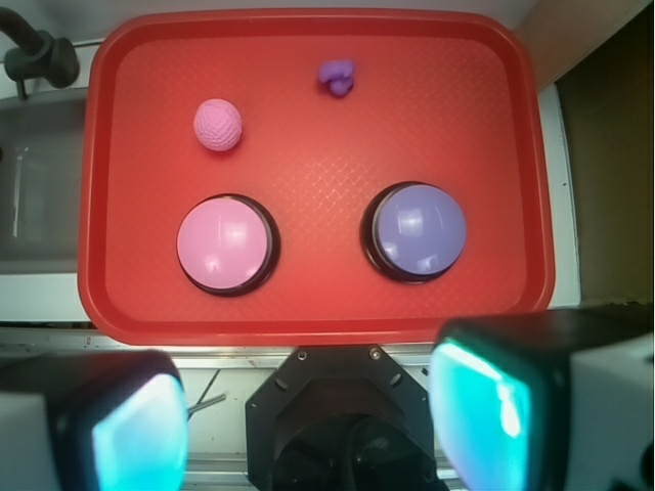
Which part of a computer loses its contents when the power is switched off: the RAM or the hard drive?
The RAM
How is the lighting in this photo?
The scene is fairly well lit, with shiny reflections on the domed buttons and a bright cyan glow near the bottom.
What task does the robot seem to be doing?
It seems to be about to press a button or pick up a small object.
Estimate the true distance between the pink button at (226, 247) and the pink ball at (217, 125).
102 mm
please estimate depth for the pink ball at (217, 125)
275 mm
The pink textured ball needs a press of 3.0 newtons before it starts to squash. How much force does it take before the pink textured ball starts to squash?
It takes 3.0 newtons.
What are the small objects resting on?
A red plastic tray
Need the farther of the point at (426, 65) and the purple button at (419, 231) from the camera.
the point at (426, 65)
